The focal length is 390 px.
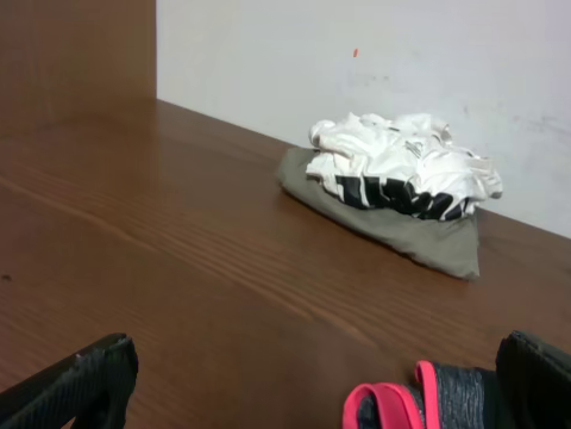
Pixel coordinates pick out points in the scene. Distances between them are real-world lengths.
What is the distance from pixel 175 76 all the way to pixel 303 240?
43.8cm

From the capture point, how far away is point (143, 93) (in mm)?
701

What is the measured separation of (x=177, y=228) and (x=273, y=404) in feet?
0.71

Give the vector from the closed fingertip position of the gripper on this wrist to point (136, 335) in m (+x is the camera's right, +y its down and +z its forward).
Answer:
(-0.118, 0.056, 0.202)

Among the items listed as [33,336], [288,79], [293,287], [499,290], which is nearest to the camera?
[33,336]

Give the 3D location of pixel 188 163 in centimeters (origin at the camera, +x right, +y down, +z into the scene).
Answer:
(-13.1, -6.9, 54.2)

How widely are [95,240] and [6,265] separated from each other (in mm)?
69

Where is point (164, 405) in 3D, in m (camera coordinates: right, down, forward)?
(-0.077, 0.123, 0.255)

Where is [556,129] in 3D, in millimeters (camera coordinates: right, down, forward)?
(359, -113, 479)

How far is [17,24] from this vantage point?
1.623ft

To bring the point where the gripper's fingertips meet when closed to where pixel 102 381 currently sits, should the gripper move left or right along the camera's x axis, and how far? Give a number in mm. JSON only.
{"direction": "left", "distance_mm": 46}

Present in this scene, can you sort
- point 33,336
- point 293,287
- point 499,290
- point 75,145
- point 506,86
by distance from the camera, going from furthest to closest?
point 75,145 → point 506,86 → point 499,290 → point 293,287 → point 33,336

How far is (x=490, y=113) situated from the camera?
19.93 inches

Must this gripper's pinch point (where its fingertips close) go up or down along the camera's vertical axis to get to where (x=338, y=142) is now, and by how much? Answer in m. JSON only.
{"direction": "up", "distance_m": 0.120}

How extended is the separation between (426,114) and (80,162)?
452 millimetres

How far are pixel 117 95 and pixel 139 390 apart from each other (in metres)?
0.53

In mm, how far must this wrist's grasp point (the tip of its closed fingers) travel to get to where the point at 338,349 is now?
230

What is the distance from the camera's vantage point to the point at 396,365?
304 millimetres

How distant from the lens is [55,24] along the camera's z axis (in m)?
0.53

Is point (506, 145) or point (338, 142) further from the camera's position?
point (506, 145)

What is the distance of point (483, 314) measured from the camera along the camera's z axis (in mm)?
369

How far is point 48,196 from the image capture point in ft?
1.41

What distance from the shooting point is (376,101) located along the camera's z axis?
56.7 centimetres

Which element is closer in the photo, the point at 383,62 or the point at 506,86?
the point at 506,86

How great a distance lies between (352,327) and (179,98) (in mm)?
551

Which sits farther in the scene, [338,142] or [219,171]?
[219,171]

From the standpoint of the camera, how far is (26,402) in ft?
0.21
